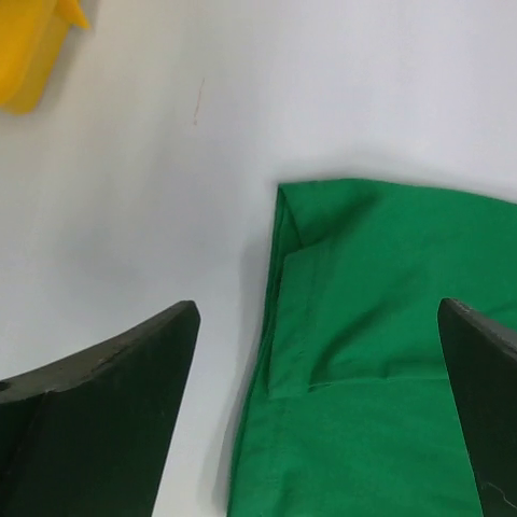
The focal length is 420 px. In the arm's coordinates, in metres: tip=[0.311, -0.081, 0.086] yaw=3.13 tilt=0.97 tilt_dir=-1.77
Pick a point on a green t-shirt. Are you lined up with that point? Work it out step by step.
Green t-shirt: at (350, 431)
Spot straight below the gripper: (285, 305)
Gap right in the image ~ 0.038 m
Gap up in the image ~ -0.071 m
Image right, in the arm's axes = (cos(yaw), sin(yaw)) = (cos(3.13), sin(3.13)) = (-1.000, 0.012)
Image up, in the arm's axes = (-sin(yaw), cos(yaw)) = (-0.012, -1.000)
Move = gap right * image right + gap up * image up = 0.038 * (-1.000, 0.012) + (-0.071) * (-0.012, -1.000) = (-0.037, 0.071) m
New position = tip + move = (0.311, -0.081) + (-0.037, 0.071) = (0.274, -0.010) m
Length of the move = sqrt((-0.037)**2 + 0.071**2) = 0.080 m
Lined up (within 0.02 m)? 0.080 >= 0.02, so no
